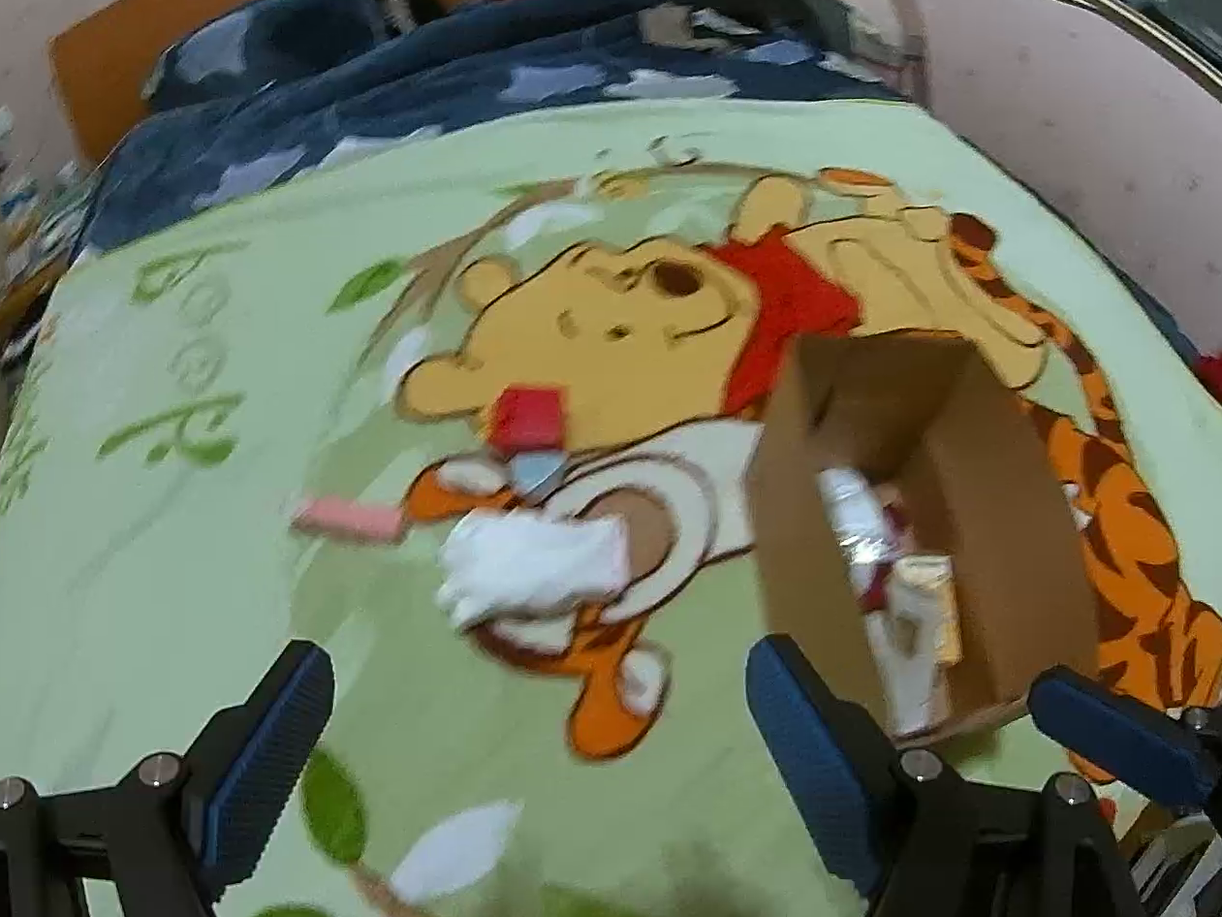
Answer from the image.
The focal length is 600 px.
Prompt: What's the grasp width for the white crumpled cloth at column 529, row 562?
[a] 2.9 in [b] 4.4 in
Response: [a]

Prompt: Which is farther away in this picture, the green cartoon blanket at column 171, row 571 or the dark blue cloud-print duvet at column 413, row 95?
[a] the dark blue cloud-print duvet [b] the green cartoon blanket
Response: [a]

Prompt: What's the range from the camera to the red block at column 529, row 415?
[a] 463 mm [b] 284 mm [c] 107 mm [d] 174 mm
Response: [a]

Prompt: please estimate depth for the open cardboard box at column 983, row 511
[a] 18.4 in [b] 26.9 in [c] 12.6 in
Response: [c]

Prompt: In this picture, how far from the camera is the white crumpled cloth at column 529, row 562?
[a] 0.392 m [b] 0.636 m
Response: [a]

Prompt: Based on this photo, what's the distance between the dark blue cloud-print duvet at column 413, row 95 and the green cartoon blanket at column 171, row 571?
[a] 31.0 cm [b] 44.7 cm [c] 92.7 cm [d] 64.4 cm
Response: [c]

